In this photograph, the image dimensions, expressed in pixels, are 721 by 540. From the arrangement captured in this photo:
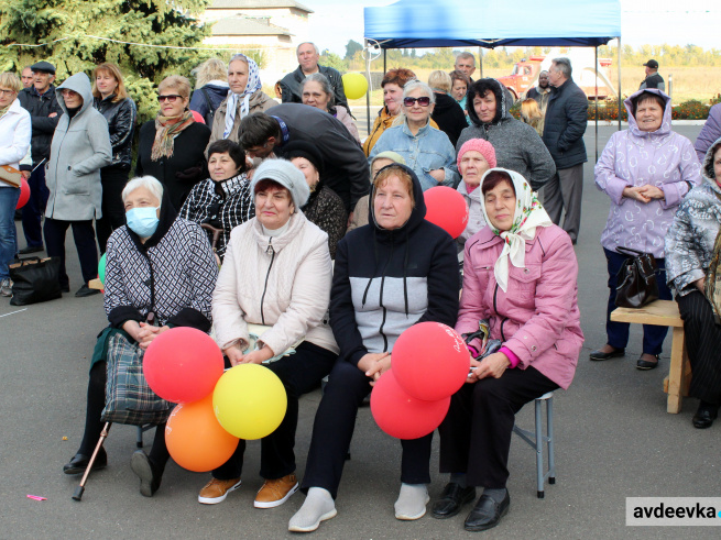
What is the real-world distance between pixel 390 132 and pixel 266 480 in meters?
3.23

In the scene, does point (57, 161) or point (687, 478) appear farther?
point (57, 161)

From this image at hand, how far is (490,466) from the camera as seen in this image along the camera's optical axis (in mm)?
3425

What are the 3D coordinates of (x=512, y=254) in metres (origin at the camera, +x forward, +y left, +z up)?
(3.71, -0.73, 0.07)

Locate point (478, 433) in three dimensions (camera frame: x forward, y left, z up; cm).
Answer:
(344, -52, -73)

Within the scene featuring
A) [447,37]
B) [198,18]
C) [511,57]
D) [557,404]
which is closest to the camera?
[557,404]

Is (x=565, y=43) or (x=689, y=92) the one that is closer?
(x=565, y=43)

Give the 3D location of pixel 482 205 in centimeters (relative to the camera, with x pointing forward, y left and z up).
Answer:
(386, -61, 32)

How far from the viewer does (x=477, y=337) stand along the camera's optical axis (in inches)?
148

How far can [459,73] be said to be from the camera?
9842mm

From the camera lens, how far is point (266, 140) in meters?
4.90

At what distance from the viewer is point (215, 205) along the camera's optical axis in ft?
17.2

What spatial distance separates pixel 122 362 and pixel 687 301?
124 inches

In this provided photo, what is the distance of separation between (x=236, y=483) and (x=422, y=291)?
130 cm

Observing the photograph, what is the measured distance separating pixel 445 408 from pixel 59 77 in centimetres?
1568

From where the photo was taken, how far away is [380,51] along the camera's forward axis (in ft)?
40.6

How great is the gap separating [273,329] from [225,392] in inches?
22.9

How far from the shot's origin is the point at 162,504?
366 cm

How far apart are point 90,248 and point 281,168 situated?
4.39 metres

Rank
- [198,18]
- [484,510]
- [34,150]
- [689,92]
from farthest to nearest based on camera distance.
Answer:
[689,92], [198,18], [34,150], [484,510]

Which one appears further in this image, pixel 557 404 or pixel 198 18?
pixel 198 18

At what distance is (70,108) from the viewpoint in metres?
7.15

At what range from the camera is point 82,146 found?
286 inches
